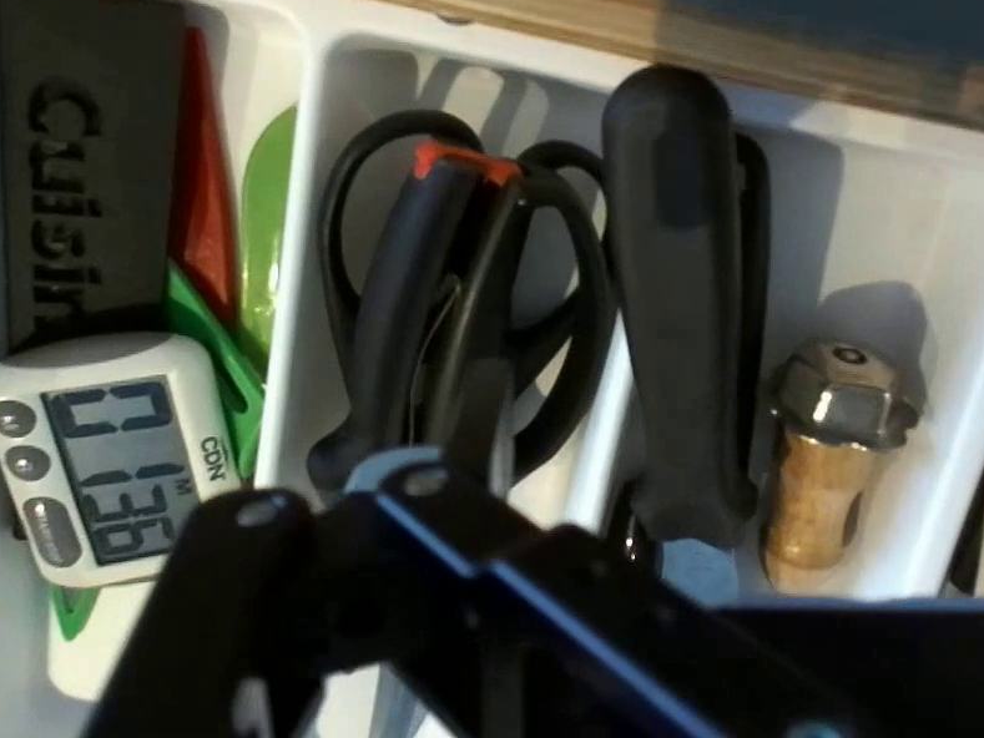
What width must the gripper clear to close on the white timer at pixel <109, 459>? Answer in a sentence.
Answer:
To fit around the white timer at pixel <109, 459>, the fingers should spread 6.2 cm.
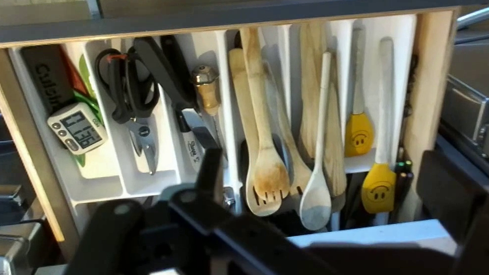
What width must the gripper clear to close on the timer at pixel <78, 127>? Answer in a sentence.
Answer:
To fit around the timer at pixel <78, 127>, the fingers should spread 6.4 cm.
